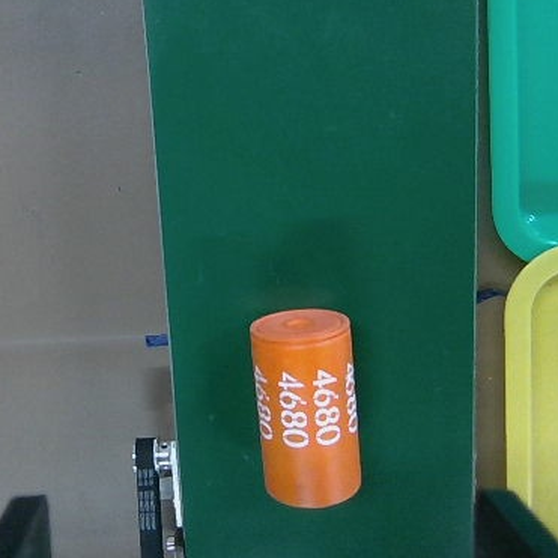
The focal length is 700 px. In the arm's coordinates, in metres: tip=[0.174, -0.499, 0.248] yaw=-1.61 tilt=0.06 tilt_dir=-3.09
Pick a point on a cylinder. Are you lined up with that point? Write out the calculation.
Cylinder: pixel (300, 346)
Where the gripper would land: (231, 321)
Offset right in the image ≈ 0.028 m
Offset up in the image ≈ -0.002 m
Image right, in the arm's axes = (cos(yaw), sin(yaw)) = (cos(-1.61), sin(-1.61)) = (-0.039, -0.999)
Image up, in the arm's axes = (-sin(yaw), cos(yaw)) = (0.999, -0.039)
Move = offset right * image right + offset up * image up = 0.028 * (-0.039, -0.999) + (-0.002) * (0.999, -0.039) = (-0.003, -0.028) m
New position = tip + move = (0.174, -0.499) + (-0.003, -0.028) = (0.171, -0.527) m
Length of the move = sqrt((-0.003)^2 + (-0.028)^2) = 0.028 m
Lined up (within 0.02 m)? 0.028 >= 0.02, so no
